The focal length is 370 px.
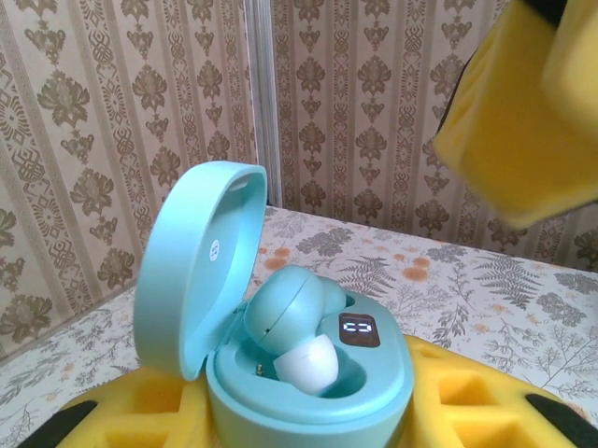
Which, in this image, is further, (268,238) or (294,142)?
(294,142)

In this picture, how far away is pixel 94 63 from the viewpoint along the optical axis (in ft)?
1.70

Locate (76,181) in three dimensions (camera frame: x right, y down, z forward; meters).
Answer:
(-0.330, -0.063, 0.526)

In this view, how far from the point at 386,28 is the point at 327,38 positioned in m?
0.12

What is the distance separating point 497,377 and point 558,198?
0.04m

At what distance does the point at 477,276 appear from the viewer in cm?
58.7

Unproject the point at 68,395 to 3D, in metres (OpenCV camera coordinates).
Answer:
(-0.265, 0.194, 0.408)

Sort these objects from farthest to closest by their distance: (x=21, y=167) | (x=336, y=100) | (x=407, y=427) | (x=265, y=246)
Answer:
(x=336, y=100) > (x=265, y=246) > (x=21, y=167) > (x=407, y=427)

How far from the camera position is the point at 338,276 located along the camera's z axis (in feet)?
1.98

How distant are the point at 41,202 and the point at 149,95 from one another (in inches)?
9.39

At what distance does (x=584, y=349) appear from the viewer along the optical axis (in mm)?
443

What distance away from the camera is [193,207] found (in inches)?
2.18

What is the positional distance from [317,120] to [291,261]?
1.108ft

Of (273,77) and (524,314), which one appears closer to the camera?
(524,314)

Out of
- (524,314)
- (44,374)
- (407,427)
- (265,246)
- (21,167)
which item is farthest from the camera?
(265,246)

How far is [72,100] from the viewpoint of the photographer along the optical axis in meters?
0.50

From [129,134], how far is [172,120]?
9.1 cm

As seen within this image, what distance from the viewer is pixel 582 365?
421 mm

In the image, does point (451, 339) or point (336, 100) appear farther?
point (336, 100)

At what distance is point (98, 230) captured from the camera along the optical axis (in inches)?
22.44

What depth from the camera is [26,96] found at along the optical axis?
45.5cm

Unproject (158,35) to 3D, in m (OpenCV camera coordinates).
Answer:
(-0.237, -0.313, 0.594)

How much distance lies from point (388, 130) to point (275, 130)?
0.892 feet
